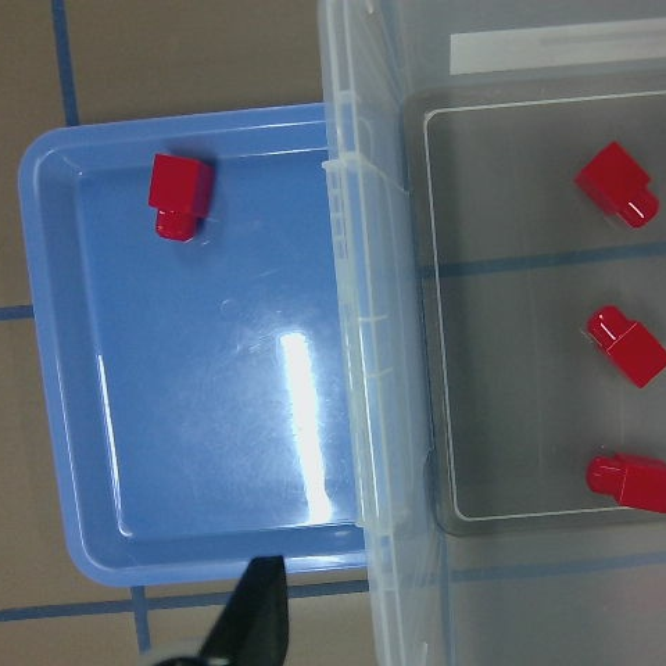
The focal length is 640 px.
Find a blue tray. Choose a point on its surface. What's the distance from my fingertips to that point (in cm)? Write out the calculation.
Where the fingertips would meet: at (479, 566), depth ≈ 16.0 cm
Blue tray: at (193, 354), depth ≈ 48.9 cm
Forward = object depth − fingertip depth = 48.9 − 16.0 = 32.9 cm
Right of the fingertips ≈ -19.2 cm
Down from the fingertips ≈ -4.3 cm
Distance = √(forward² + right² + down²) = √(32.9² + (-19.2)² + (-4.3)²) = 38.3 cm
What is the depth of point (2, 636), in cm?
51.2
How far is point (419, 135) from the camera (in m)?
0.47
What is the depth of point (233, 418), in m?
0.49
